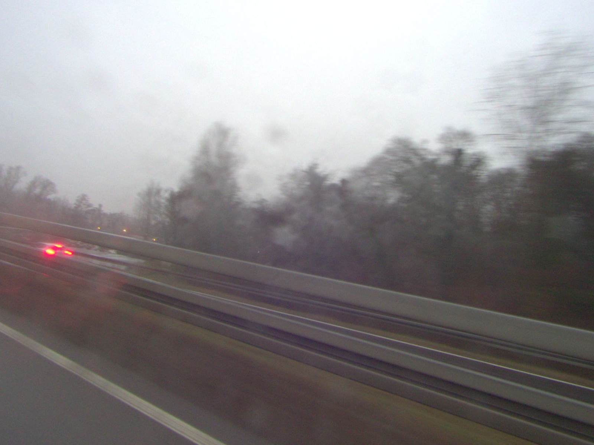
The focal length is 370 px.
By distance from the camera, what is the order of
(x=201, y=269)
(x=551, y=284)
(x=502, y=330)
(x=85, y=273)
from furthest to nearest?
1. (x=551, y=284)
2. (x=502, y=330)
3. (x=85, y=273)
4. (x=201, y=269)

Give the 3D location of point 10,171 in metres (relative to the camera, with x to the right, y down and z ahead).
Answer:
(-12.99, -2.24, 16.48)

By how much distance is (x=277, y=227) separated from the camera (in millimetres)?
39072

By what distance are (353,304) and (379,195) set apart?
24699mm

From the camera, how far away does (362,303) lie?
21189 millimetres

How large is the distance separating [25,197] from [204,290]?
1039 cm

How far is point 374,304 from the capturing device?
21119 millimetres

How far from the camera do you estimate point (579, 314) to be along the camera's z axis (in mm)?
19714

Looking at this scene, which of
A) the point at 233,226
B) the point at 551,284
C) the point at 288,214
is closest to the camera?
the point at 551,284

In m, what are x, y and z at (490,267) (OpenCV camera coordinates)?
(11.55, 2.62, 21.96)

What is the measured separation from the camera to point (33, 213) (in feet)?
20.5

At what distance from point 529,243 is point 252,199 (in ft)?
131

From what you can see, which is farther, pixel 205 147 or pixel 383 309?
pixel 205 147

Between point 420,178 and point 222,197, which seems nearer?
point 222,197

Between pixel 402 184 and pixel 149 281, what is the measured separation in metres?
40.1

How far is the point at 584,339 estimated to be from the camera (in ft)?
53.6

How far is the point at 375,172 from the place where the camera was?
55.8m

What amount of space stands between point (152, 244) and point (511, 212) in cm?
2588

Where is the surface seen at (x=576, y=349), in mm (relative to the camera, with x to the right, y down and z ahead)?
(12080, 5295, 15857)

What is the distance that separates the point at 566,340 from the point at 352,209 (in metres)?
30.4

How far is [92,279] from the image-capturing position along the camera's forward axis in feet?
15.3

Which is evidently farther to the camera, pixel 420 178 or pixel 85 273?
pixel 420 178

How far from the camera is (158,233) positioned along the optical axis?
2859 cm
